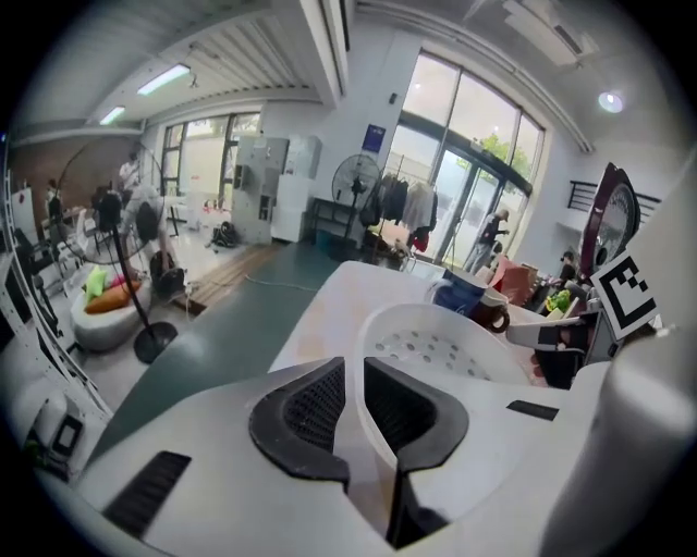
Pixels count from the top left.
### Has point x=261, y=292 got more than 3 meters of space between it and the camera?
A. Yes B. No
B

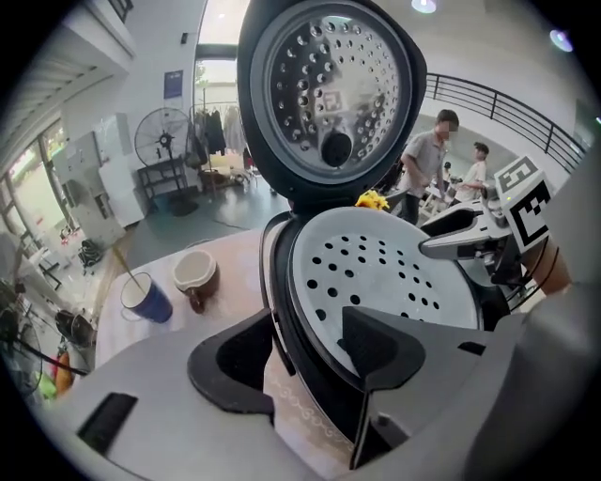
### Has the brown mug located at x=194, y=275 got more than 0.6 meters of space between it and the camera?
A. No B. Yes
A

